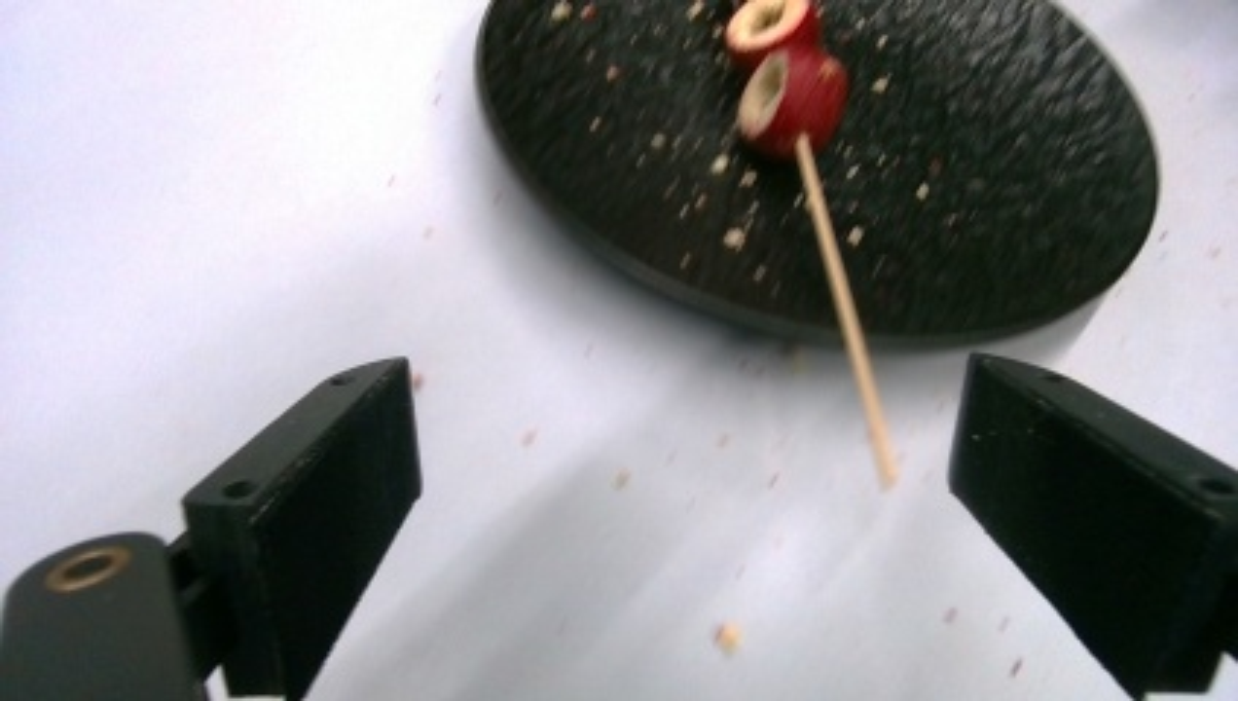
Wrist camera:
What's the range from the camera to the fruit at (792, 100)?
17.4 cm
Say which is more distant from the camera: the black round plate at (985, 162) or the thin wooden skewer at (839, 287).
the black round plate
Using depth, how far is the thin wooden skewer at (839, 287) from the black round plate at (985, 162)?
8.5 cm
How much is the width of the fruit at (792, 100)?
2.8 cm
